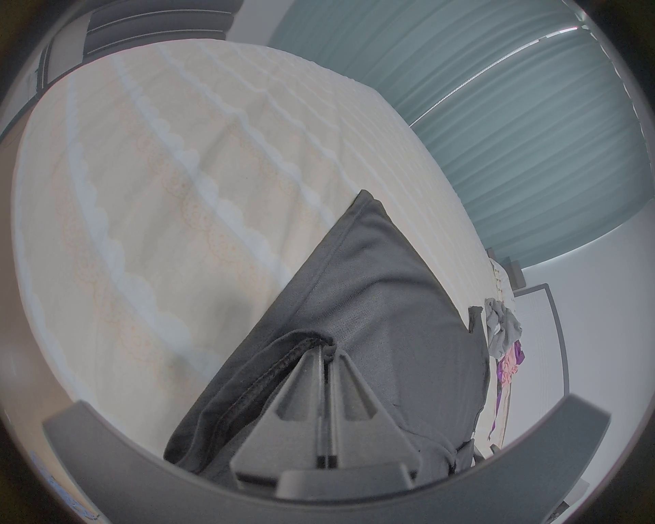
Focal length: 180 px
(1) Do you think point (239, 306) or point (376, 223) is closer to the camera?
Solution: Point (239, 306)
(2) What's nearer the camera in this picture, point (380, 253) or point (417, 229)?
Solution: Point (380, 253)
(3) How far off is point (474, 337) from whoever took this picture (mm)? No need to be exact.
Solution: 315mm
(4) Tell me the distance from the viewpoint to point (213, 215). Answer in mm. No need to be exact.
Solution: 107mm
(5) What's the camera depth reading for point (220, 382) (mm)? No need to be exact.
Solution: 79mm
